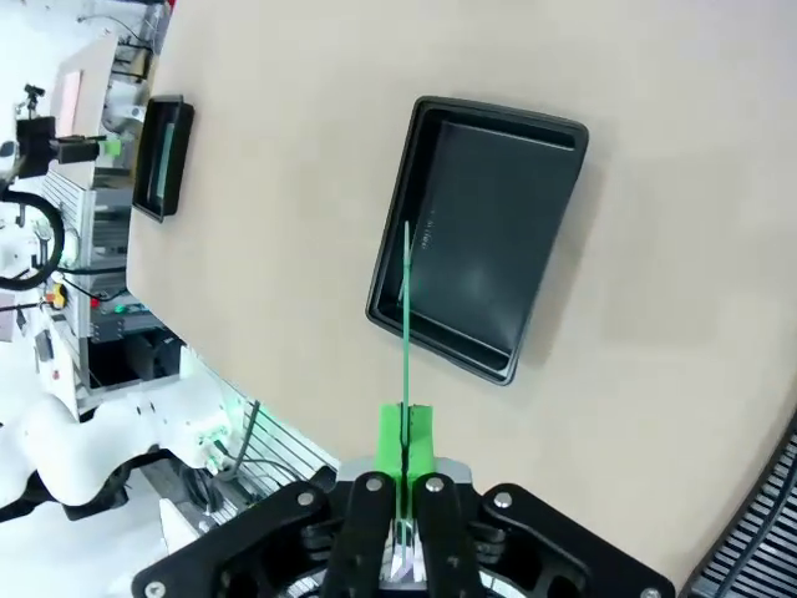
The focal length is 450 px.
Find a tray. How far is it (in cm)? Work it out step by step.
Position in the image: (488, 173)
Endpoints: (438, 354), (505, 109)
Size in the image = sqrt((505 - 438)**2 + (354 - 109)**2) = 254 px
Real size ~ 19.1 cm
Depth = focal length * real size / size in the image = 450 * 19.1 / 254 = 33.8 cm
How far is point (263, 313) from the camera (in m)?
0.506
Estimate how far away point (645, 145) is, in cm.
26.4
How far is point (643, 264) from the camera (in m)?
0.276
